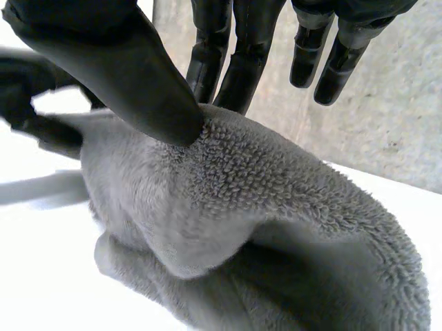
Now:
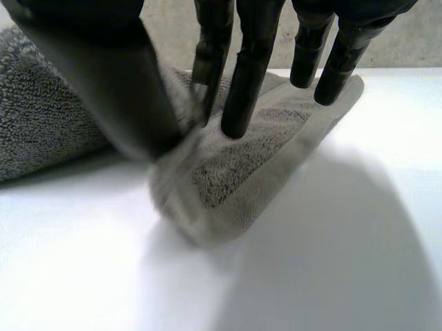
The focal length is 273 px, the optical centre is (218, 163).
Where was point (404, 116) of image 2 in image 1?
out of view
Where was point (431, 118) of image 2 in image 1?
out of view
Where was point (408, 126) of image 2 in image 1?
out of view
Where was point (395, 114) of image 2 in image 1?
out of view
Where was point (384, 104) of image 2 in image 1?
out of view
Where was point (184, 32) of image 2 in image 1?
[281, 110]
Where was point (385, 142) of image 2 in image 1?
out of view
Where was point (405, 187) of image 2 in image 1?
out of view
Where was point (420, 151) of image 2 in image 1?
out of view
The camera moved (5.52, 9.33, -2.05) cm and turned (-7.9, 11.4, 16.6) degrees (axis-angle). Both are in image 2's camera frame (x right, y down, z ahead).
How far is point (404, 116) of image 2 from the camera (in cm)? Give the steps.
Same point in image 1: out of view, so can't triangulate
Depth by eye ≈ 37.2 cm
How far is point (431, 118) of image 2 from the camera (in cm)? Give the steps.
Same point in image 1: out of view, so can't triangulate
Depth by eye ≈ 36.1 cm
